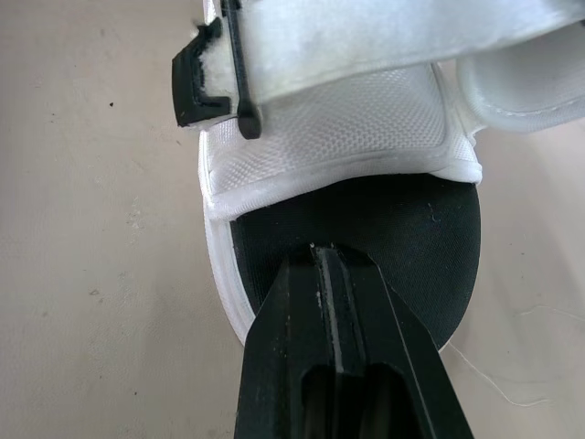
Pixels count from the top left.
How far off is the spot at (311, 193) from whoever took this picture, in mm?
Seen from the camera, the spot at (311, 193) lies at a depth of 97 millimeters.
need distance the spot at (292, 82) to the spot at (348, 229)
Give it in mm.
As the crow flies, the spot at (292, 82) to the spot at (348, 229) is 45 millimeters.
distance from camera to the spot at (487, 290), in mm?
The spot at (487, 290) lies at roughly 121 millimeters from the camera.
